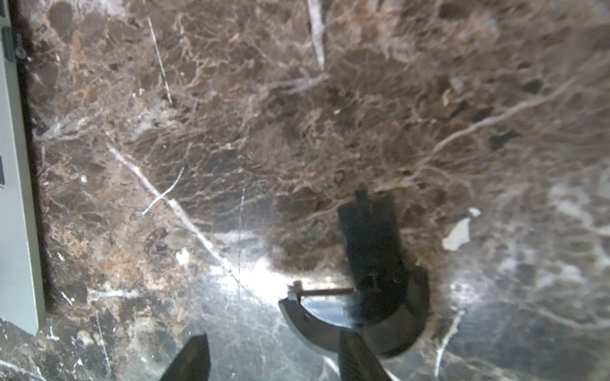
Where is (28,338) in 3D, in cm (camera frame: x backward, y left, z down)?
(-18.4, 20.5, 10.3)

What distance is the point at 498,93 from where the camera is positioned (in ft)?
0.28

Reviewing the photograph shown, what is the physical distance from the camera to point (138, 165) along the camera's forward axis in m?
0.12

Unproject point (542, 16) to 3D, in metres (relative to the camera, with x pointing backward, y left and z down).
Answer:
(-0.079, -0.060, -0.042)

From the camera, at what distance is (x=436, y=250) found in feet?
0.32

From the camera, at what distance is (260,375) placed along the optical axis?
0.433 feet

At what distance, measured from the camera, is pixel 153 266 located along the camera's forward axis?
0.13 meters

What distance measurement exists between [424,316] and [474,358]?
21 millimetres

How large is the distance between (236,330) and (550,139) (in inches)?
5.22

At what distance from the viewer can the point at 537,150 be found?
0.09 m

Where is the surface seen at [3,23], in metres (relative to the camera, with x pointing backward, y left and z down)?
(-0.114, 0.141, -0.073)

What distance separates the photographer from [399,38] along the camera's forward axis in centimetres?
8.8

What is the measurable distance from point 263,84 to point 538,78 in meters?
0.08

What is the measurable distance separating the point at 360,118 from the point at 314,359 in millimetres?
95

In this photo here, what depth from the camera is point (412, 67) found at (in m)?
0.09

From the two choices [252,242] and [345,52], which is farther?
[252,242]

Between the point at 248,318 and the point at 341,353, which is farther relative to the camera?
the point at 248,318

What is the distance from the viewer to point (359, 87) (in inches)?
3.67

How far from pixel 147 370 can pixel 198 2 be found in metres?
0.18

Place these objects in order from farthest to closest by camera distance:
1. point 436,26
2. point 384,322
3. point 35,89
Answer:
1. point 35,89
2. point 384,322
3. point 436,26

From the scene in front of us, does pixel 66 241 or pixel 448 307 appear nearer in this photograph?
pixel 448 307

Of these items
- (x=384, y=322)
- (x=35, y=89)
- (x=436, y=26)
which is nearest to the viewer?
(x=436, y=26)

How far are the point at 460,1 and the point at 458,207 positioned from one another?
0.181ft
